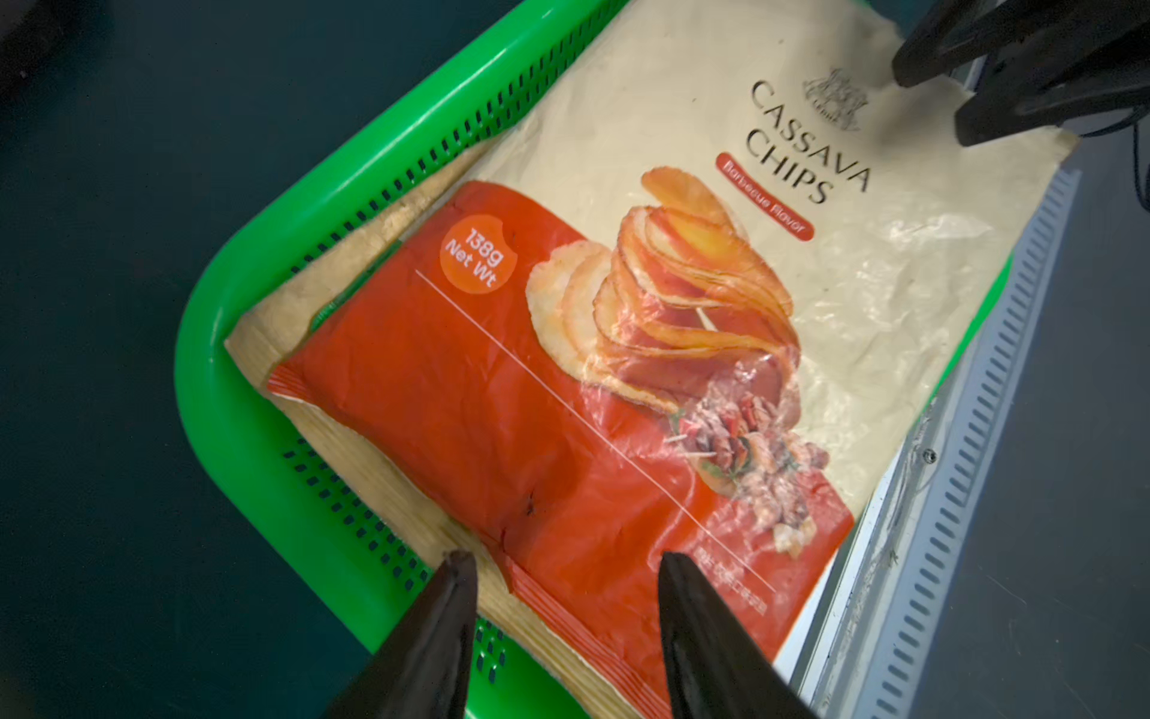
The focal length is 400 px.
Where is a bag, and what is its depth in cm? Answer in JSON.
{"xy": [641, 358], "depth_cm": 14.5}
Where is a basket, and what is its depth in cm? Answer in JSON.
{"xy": [357, 565], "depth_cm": 15.5}
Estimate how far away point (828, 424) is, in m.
0.164
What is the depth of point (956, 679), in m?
0.287
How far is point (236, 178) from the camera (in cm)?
24.9
